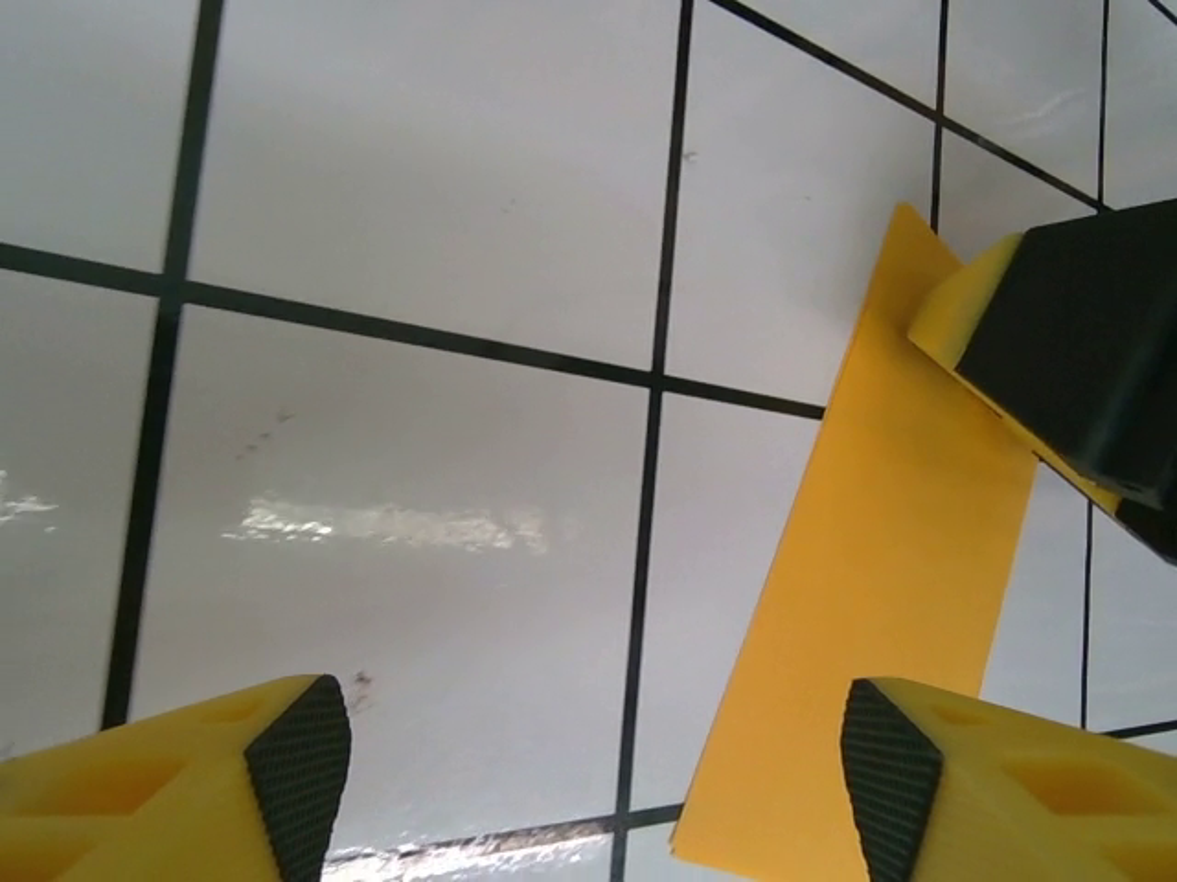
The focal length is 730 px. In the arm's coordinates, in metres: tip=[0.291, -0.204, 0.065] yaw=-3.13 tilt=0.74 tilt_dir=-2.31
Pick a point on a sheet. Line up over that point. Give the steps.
Sheet: at (883, 552)
Where the gripper would land: (438, 633)
Offset right in the picture: about 0.132 m
Offset up in the picture: about 0.009 m
Picture right, in the arm's axes = (cos(yaw), sin(yaw)) = (cos(-3.13), sin(-3.13)) = (-1.000, -0.012)
Picture up, in the arm's axes = (-sin(yaw), cos(yaw)) = (0.012, -1.000)
Move = offset right * picture right + offset up * picture up = 0.132 * (-1.000, -0.012) + 0.009 * (0.012, -1.000) = (-0.132, -0.011) m
Goal = tip + move = (0.291, -0.204) + (-0.132, -0.011) = (0.159, -0.215) m
Distance to move = sqrt((-0.132)^2 + (-0.011)^2) = 0.132 m
Already lined up (within 0.02 m)? 0.132 >= 0.02, so no
